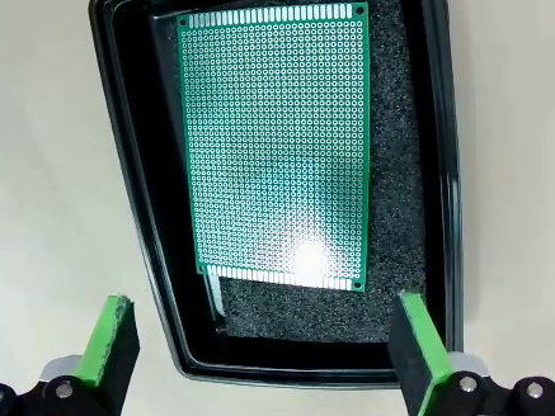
Can u tell how long the green PCB at column 276, row 94 is
Answer in m. It's 0.122m long.
I'm wondering whether the green PCB at column 276, row 94 is less wide than 0.1m. (yes/no) Yes.
Give me the depth of the black tray at column 131, row 12. Answer in m. Roughly 0.184m from the viewpoint.
